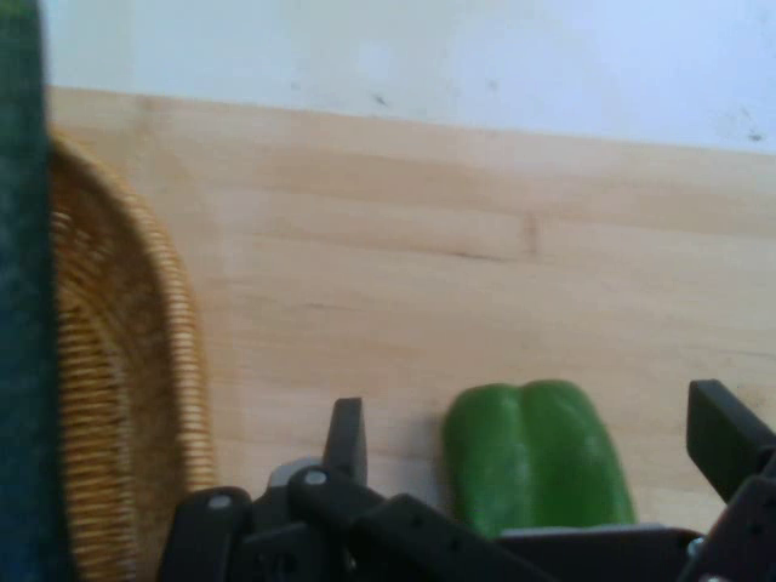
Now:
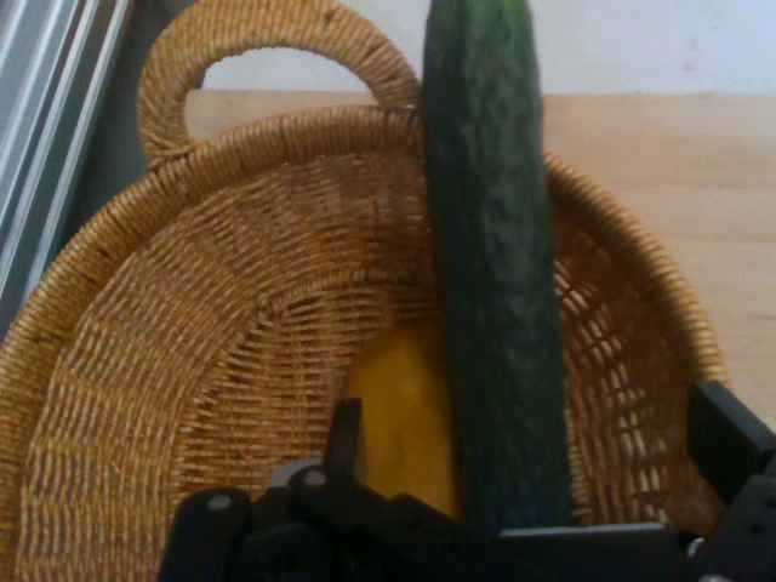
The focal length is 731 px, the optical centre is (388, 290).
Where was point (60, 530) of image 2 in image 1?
out of view
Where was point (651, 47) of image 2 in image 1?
[261, 69]
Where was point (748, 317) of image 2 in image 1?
[298, 306]
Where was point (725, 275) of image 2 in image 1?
[284, 271]
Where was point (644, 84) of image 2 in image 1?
[252, 101]
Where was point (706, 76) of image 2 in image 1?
[304, 99]
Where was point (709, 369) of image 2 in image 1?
[180, 338]
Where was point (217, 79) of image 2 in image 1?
out of view
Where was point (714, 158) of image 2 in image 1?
[291, 169]
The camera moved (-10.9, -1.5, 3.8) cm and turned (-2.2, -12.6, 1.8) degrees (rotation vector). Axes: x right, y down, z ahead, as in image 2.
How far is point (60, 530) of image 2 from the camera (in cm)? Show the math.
Match in image 1: out of view, so can't triangulate
Estimated depth ≈ 28.1 cm
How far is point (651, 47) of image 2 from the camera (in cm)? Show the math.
Match in image 1: (261, 69)
Lens distortion: small
Without the rotation = (261, 69) rotated by (2.2, 12.6, -1.8) degrees = (415, 43)
Parallax in x = 415 − 651 = -236 px
Pixels from centre = 415 − 388 = 27 px
Depth = (focal length × move right − pixels from centre × move ahead) ÷ parallax = (731 × (-10.9) − 27 × 3.8) ÷ (-236) = (-7967.9 − 102.6) ÷ (-236) = -8070.5 ÷ (-236) = 34.2 cm
